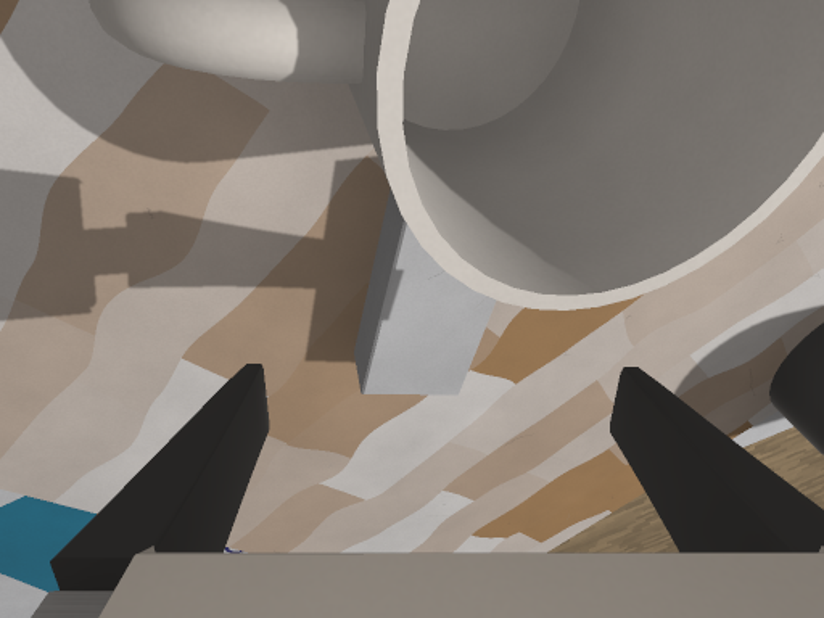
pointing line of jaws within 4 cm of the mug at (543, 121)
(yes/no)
No.
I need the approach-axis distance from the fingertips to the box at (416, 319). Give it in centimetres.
Looks like 4.7 cm.
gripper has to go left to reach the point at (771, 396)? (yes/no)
No.
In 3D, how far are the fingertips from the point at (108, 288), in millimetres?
Around 112 mm to the point at (108, 288).
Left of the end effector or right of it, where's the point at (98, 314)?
The answer is left.
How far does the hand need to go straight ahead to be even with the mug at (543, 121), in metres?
Something like 0.041 m.
